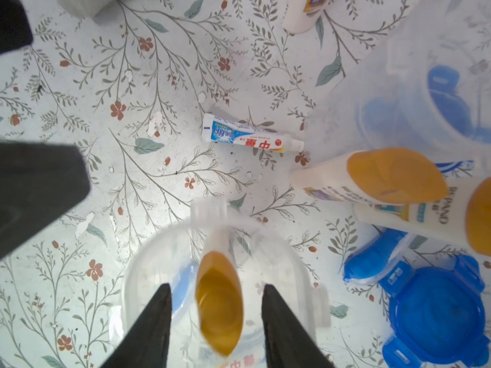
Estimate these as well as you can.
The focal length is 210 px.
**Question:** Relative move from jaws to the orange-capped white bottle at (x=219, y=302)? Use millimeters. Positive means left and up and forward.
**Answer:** [-1, -2, -1]

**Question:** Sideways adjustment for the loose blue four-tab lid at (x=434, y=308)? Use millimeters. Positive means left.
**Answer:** -221

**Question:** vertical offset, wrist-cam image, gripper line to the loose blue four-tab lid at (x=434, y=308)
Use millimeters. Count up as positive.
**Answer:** -116

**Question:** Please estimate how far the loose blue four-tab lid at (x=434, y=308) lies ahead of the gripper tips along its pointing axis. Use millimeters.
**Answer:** 72

